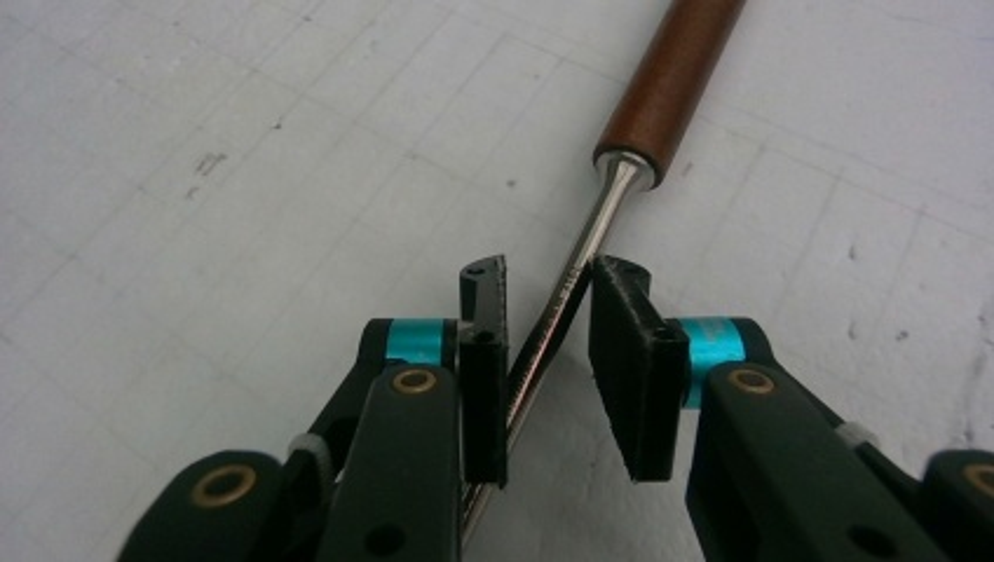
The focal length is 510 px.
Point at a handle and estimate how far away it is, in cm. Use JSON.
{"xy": [648, 125], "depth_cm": 10.3}
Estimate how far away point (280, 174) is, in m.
0.134
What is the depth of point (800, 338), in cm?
10.9
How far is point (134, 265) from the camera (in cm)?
12.7
